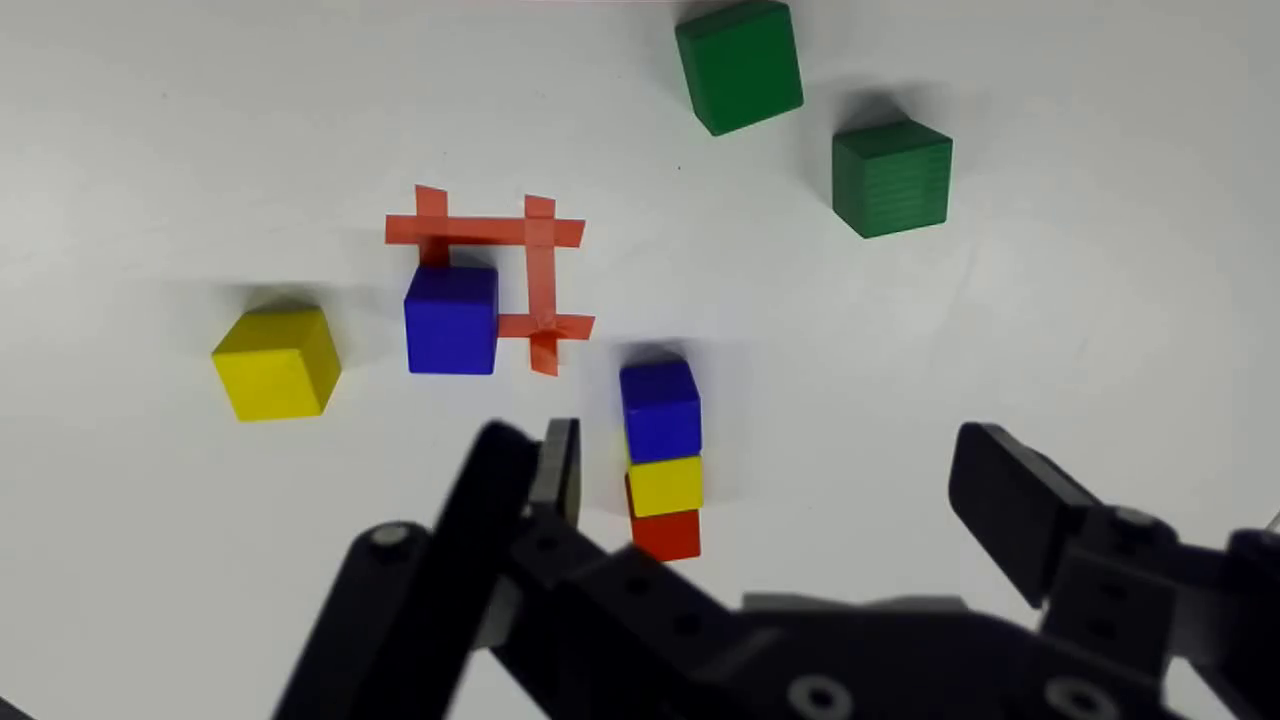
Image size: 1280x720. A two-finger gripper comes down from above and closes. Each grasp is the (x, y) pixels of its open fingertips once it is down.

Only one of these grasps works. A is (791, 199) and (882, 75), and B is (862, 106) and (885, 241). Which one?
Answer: B

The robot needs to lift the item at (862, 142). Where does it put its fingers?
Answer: [[882, 242], [885, 101]]

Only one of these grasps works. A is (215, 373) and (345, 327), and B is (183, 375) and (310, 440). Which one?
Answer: A

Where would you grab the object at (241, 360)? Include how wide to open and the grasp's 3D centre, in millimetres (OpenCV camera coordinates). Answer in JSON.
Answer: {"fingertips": [[216, 323], [347, 392]], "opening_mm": 84, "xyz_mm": [-215, 0, 427]}

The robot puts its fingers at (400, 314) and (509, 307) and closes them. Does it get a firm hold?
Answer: Yes

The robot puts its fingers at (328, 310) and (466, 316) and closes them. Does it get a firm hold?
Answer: No

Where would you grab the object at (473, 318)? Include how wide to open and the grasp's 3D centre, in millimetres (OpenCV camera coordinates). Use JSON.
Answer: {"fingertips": [[396, 313], [513, 317]], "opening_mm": 71, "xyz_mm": [-108, -27, 423]}

